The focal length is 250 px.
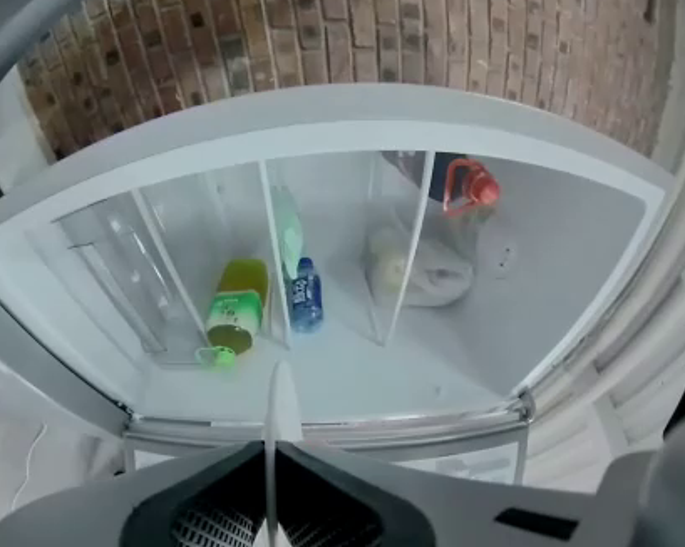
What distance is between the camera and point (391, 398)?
1.436ft

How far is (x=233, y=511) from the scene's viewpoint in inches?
2.39

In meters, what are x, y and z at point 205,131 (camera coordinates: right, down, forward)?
(-0.071, -0.084, 0.123)

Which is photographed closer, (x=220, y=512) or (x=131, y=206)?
(x=220, y=512)

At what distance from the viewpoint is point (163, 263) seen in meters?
0.339

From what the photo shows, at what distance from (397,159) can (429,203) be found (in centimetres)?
23.3

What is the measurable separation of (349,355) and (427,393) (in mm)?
168

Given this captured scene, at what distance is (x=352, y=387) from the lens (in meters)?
0.450

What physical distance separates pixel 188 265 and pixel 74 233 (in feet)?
1.104

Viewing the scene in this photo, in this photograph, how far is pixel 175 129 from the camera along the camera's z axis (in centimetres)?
11.8

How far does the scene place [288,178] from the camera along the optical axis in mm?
561

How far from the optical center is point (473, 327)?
0.546 meters

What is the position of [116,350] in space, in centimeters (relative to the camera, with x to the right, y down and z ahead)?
(-39.5, 12.6, 31.7)

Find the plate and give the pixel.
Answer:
(278, 434)

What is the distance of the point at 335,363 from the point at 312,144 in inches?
16.66

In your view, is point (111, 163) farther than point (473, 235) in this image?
No

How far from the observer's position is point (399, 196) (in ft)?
2.028

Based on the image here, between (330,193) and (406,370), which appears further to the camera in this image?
(330,193)
